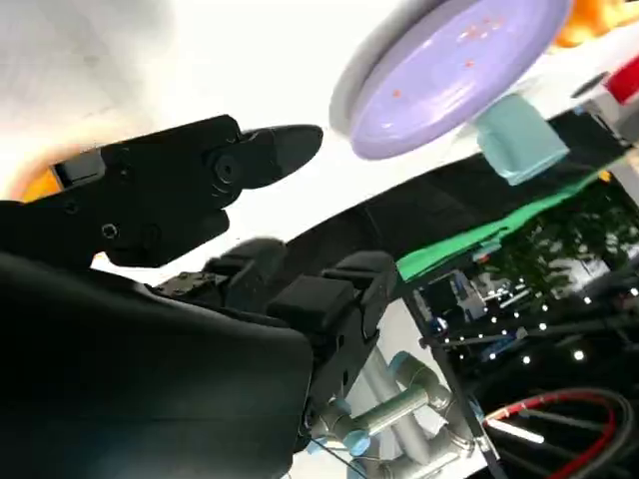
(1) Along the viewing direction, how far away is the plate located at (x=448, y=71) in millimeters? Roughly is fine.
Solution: Somewhere near 348 millimetres.
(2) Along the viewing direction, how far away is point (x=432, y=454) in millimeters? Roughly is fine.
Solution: Somewhere near 1601 millimetres.
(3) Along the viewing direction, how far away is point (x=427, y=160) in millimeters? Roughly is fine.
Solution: Somewhere near 572 millimetres.
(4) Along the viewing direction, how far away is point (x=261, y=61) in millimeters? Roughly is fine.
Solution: Somewhere near 226 millimetres.
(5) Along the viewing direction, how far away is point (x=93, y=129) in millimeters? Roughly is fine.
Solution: Somewhere near 213 millimetres.
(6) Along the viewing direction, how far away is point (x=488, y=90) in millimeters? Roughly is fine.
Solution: Somewhere near 389 millimetres.
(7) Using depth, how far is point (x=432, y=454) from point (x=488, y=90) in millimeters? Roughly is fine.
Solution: ~1617 millimetres
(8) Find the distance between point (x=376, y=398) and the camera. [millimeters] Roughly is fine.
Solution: Depth: 1731 millimetres.
